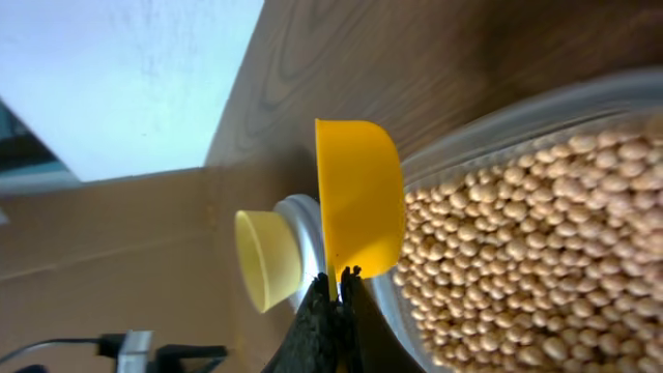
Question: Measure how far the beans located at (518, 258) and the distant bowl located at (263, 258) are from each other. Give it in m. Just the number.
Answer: 0.251

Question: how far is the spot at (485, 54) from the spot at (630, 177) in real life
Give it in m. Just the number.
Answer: 0.107

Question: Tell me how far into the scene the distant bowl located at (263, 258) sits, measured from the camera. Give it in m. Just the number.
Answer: 0.339

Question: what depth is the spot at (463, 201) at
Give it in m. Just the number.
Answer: 0.150

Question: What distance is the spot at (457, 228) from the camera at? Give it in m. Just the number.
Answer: 0.155

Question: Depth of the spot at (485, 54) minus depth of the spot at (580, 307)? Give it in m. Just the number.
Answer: 0.059

